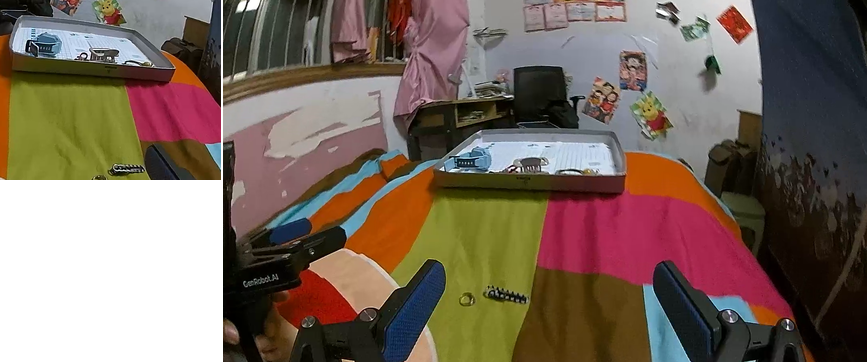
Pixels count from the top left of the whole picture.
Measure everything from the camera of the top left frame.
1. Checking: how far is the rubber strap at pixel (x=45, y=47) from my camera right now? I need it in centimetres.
37.2cm
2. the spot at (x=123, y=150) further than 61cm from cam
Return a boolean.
false
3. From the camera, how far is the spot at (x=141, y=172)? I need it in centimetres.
31.2cm
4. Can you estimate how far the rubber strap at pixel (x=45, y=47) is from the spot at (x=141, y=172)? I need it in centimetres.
27.8cm
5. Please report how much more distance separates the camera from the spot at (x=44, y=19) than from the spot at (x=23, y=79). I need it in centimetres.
19.0cm
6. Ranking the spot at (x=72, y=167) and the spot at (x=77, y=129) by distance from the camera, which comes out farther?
the spot at (x=77, y=129)
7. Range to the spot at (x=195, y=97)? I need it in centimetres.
47.7cm
